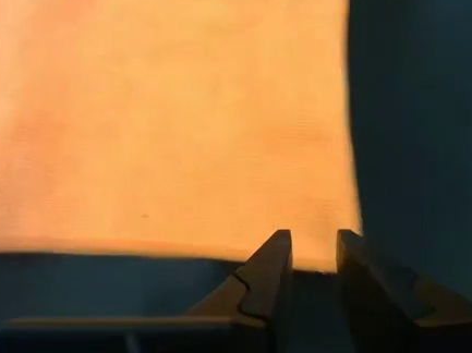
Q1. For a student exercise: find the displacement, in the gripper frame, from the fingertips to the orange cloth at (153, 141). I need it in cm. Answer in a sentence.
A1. The move is 8.0 cm to the left, 1.4 cm up and 8.9 cm forward.

